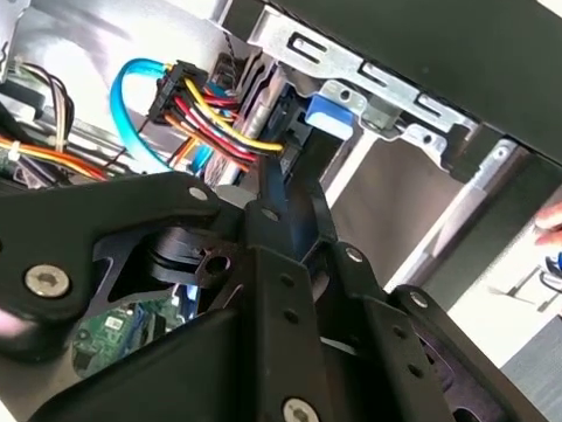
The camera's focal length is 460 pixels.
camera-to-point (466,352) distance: 108 mm
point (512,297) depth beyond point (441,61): 287 mm
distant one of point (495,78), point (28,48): point (28,48)
